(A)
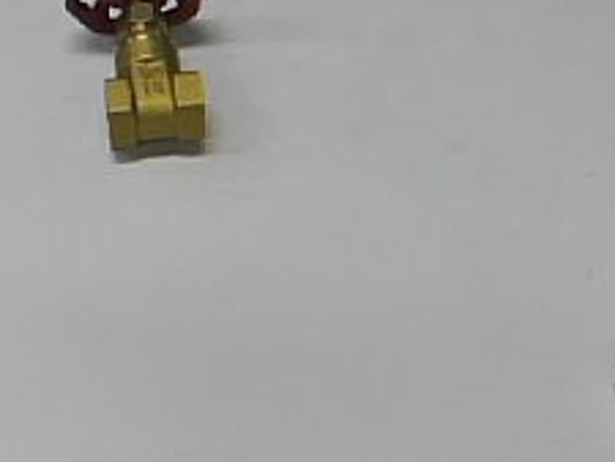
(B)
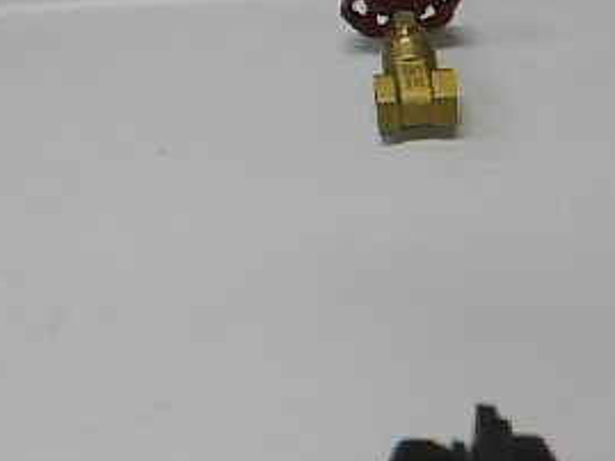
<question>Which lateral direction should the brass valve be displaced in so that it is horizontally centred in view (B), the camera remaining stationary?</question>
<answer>Left</answer>
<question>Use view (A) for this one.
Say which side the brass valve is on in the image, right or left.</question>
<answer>Left</answer>
